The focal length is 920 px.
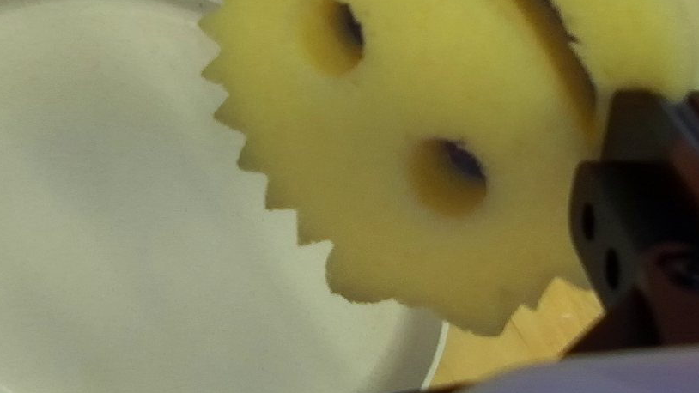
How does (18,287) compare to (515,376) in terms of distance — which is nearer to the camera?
(515,376)

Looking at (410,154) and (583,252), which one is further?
(410,154)

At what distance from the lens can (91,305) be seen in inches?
15.33

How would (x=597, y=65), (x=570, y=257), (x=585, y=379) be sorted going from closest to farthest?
(x=585, y=379), (x=597, y=65), (x=570, y=257)

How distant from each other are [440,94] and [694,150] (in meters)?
0.047

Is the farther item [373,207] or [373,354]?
[373,354]

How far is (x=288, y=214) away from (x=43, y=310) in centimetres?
12.2

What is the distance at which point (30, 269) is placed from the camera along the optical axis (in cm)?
38.3

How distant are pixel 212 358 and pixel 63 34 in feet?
0.508

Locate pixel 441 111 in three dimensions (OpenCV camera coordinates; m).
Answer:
(0.016, -0.015, 0.164)

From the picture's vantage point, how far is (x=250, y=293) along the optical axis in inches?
14.91

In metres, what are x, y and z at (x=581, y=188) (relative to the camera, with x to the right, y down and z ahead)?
(0.037, -0.001, 0.148)

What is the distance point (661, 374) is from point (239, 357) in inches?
13.04

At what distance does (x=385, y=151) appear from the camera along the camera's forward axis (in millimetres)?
175

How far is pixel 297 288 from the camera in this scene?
376 millimetres

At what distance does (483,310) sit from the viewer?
0.181m

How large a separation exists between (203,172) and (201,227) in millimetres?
26

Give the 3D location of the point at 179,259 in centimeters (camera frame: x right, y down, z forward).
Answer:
(-7.0, 2.6, 37.4)

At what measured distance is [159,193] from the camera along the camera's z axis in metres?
0.358

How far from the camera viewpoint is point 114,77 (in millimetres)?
334

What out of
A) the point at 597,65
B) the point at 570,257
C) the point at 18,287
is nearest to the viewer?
the point at 597,65

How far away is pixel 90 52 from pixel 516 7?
21.9 centimetres

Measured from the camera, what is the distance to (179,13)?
0.318 m
